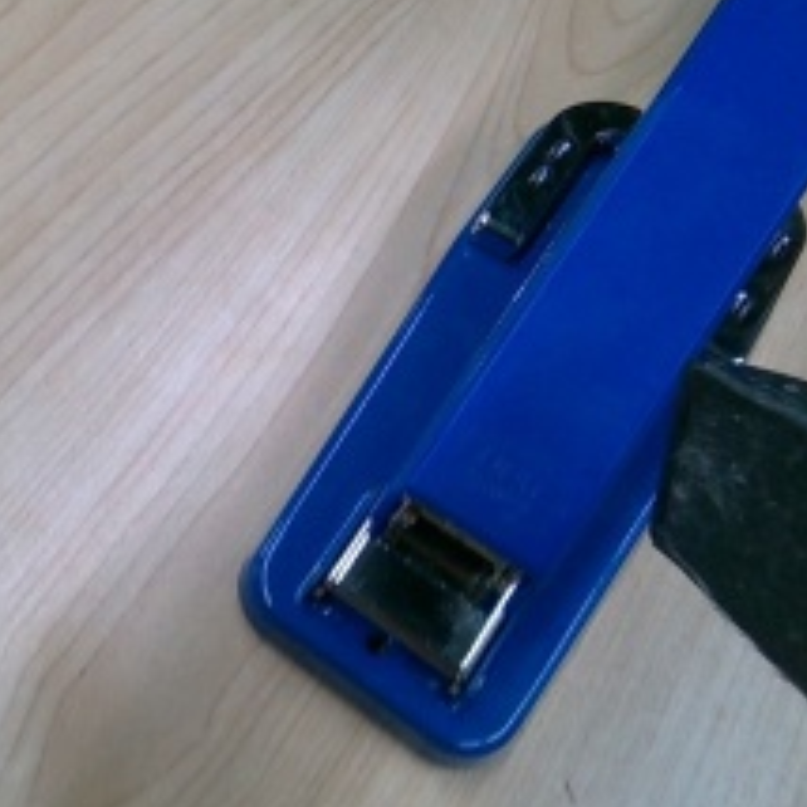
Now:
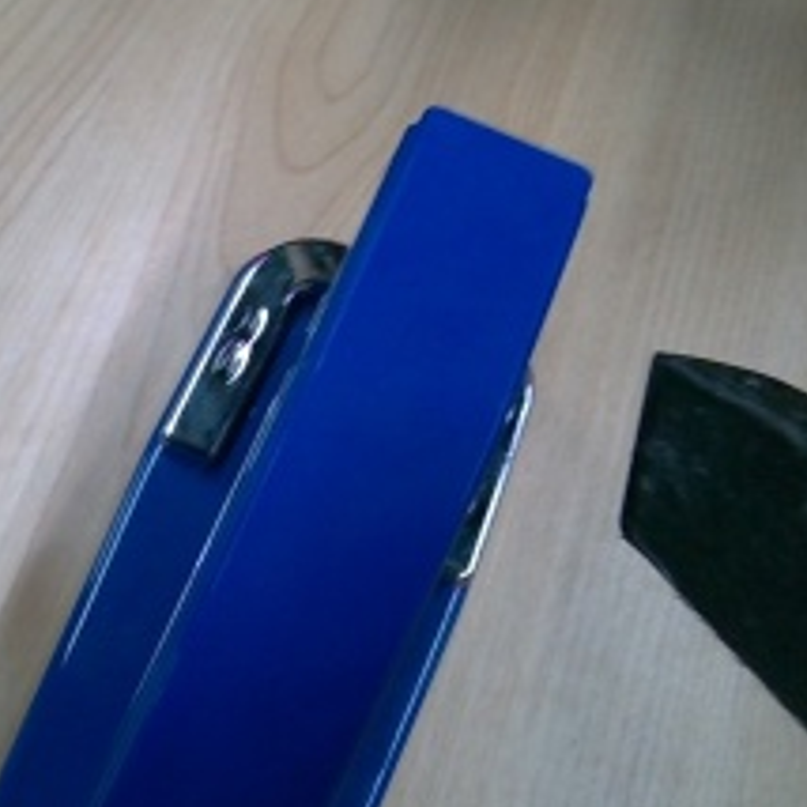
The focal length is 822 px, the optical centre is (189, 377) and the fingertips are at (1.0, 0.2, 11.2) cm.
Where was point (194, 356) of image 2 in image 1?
[501, 177]
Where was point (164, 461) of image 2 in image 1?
[473, 247]
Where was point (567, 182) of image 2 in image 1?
out of view
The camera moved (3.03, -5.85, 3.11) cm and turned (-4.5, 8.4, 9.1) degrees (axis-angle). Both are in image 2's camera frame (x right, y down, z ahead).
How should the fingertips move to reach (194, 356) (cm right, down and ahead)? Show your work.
Match in image 1: (501, 177)
Lens distortion: small
Corrected for the turn = (501, 177) rotated by (4.5, -8.4, -9.1) degrees = (336, 80)
Parallax in y = 80 - 356 = -276 px
Pixels from centre = 80 - 377 = -297 px
Depth = (focal length * move down - pixels from centre * move ahead) / parallax = (822 * (-5.85) - (-297) * 3.11) / (-276) = (-4808.7 - (-923.67)) / (-276) = -3885.03 / (-276) = 14.1 cm
Right of the camera = (x - centre x) * depth / focal length = (194 - 189) * 14.1 / 822 = 0.1 cm
Down from the camera = (y - centre y) * depth / focal length = (356 - 377) * 14.1 / 822 = -0.4 cm
From the fingertips = (right, down, depth) - fingertips = (0.1, -0.4, 14.1) - (1.0, 0.2, 11.2) = (-0.9, -0.6, 2.9) cm
Between the fingers? no
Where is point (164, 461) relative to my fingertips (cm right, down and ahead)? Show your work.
Match in image 1: (473, 247)
Lens distortion: small
Corrected for the turn = (473, 247) rotated by (4.5, -8.4, -9.1) degrees = (319, 153)
Parallax in y = 153 - 461 = -308 px
Pixels from centre = 153 - 377 = -224 px
Depth = (focal length * move down - pixels from centre * move ahead) / parallax = (822 * (-5.85) - (-224) * 3.11) / (-308) = (-4808.7 - (-696.64)) / (-308) = -4112.06 / (-308) = 13.4 cm
Right of the camera = (x - centre x) * depth / focal length = (164 - 189) * 13.4 / 822 = -0.4 cm
Down from the camera = (y - centre y) * depth / focal length = (461 - 377) * 13.4 / 822 = 1.4 cm
From the fingertips = (right, down, depth) - fingertips = (-0.4, 1.4, 13.4) - (1.0, 0.2, 11.2) = (-1.4, 1.2, 2.2) cm
Between the fingers? no
